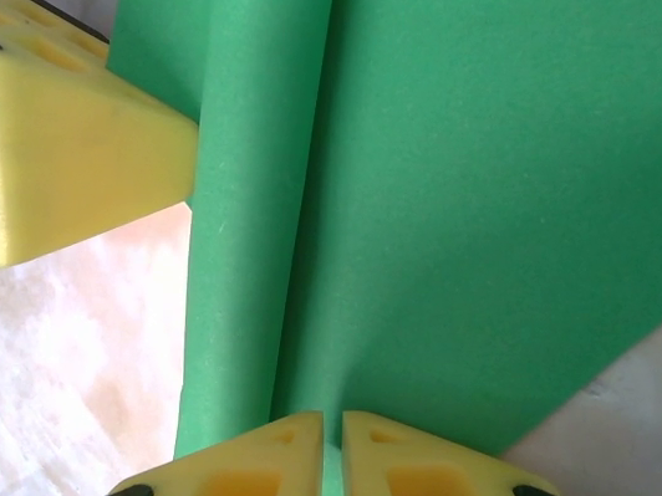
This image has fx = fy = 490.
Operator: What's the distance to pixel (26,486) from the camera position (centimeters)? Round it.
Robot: around 21cm
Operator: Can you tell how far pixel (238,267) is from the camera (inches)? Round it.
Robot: around 3in
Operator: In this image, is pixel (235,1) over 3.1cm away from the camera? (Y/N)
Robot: Y
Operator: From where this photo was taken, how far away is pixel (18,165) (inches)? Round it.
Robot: around 3in
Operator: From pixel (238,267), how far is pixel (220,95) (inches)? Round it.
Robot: around 1in
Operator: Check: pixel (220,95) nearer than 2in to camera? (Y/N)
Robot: N
